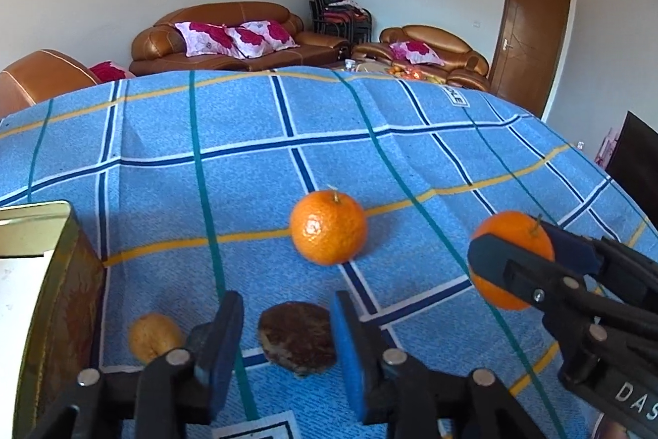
(1) If you walked around to the far side and faced the camera, would the small yellowish fruit at (153,336) be on your right or left relative to the dark brown round fruit at (297,343)?
Solution: Right
(2) Taking error as where the robot ended minus where it should be, in image x increasing rightward: if it should be at the small yellowish fruit at (153,336) but ended at the dark brown round fruit at (297,343), is the error negative or positive?
Solution: Positive
(3) When handing tools across in bottom-to-top image order, which of the loose orange at (328,227) or the small yellowish fruit at (153,336) passes over first?
Solution: The small yellowish fruit
